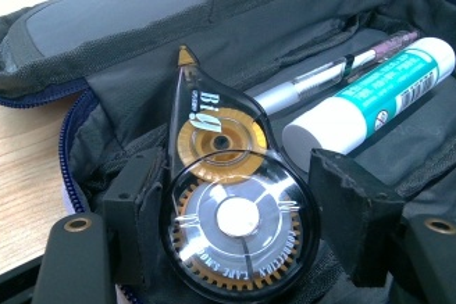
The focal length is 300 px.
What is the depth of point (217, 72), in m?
0.149
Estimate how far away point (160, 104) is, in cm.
13.9
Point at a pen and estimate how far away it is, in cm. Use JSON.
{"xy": [294, 90], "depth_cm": 15.2}
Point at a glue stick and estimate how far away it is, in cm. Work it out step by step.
Position in the image: (335, 127)
Edge pixels: (355, 80), (384, 123)
Size in the image = √((384 − 355)² + (123 − 80)²) = 52 px
Physical size ≈ 2.3 cm
Distance from the camera = focal length × physical size ÷ size in the image = 300 × 2.3 ÷ 52 = 13.3 cm
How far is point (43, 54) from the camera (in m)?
0.126
